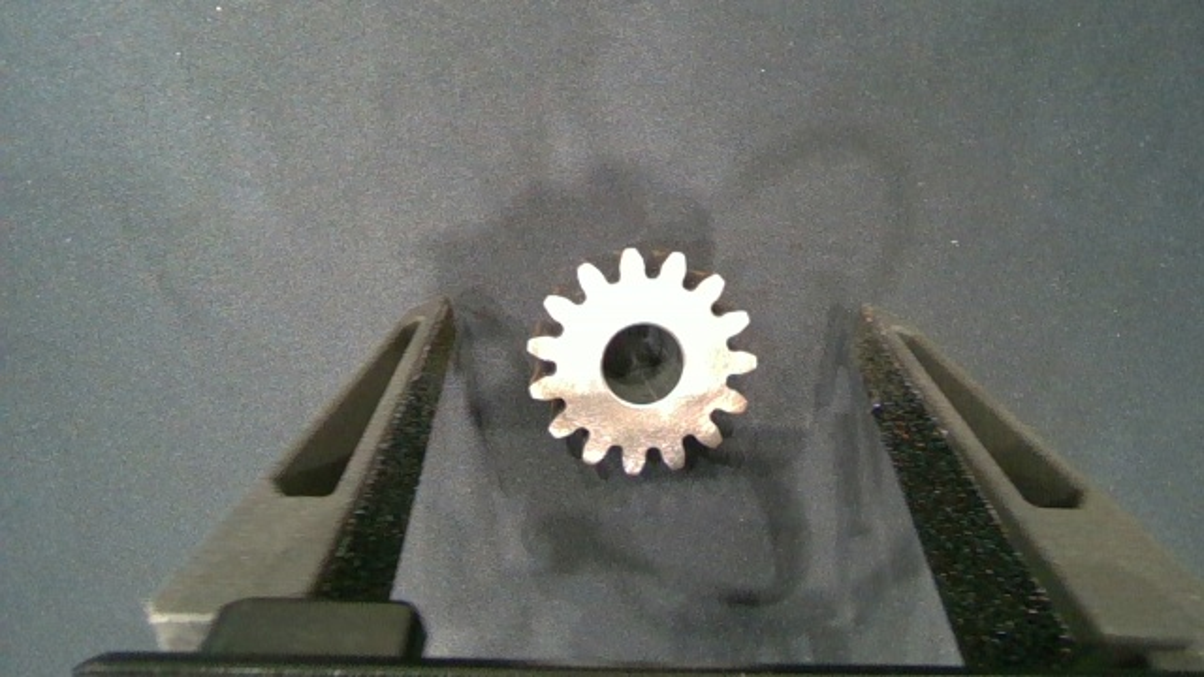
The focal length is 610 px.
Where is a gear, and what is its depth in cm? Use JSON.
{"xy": [636, 313], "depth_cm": 11.0}
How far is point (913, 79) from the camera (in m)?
0.131
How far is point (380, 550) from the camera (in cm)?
8.2
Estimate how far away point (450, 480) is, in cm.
13.9
